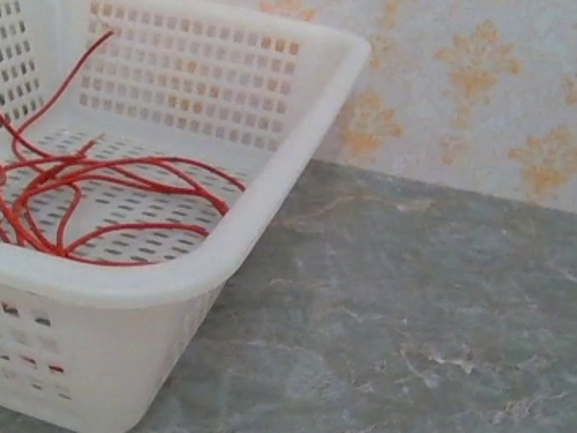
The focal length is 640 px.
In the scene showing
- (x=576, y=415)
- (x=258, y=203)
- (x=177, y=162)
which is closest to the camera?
(x=258, y=203)

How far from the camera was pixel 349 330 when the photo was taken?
32.9 cm

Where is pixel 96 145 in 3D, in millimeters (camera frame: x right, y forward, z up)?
(-141, 459, 52)

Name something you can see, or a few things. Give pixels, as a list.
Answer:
- red cables [57,188]

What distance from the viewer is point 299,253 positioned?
0.385m

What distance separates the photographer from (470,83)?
47.6 cm

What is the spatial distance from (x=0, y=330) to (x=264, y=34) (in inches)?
12.49

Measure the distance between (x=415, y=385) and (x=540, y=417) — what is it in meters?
0.057

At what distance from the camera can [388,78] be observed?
1.584ft

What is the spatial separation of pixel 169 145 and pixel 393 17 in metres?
0.187

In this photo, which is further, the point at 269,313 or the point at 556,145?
the point at 556,145

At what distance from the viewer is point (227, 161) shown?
1.541ft

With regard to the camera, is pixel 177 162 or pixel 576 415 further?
pixel 177 162

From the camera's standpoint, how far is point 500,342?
341mm

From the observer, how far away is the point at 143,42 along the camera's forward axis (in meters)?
0.474

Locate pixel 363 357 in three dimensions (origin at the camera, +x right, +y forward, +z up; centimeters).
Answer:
(3.6, 31.1, -6.9)

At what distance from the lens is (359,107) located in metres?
0.495

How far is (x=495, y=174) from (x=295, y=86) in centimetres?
17.0
